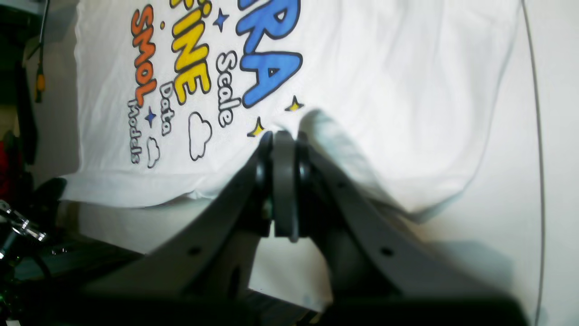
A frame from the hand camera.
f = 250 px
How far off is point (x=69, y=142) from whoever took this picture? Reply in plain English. In camera coordinates, point (x=69, y=142) has a depth of 0.585 m.
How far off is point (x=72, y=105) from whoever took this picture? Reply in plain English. In camera coordinates, point (x=72, y=105) has a depth of 0.567 m.
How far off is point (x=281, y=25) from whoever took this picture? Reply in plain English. In camera coordinates, point (x=281, y=25) has a depth of 0.232 m.
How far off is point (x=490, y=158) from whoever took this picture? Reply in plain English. In camera coordinates, point (x=490, y=158) has a depth of 0.149 m.
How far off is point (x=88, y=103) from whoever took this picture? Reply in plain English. In camera coordinates, point (x=88, y=103) has a depth of 0.510 m.
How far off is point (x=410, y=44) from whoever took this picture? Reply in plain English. In camera coordinates, point (x=410, y=44) has a depth of 0.171 m.
